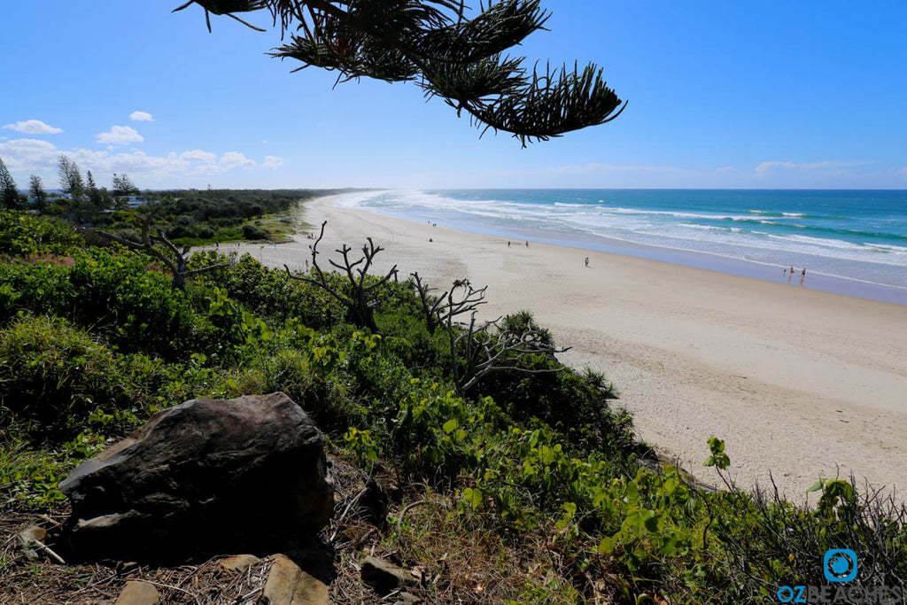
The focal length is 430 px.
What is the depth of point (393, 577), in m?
1.99
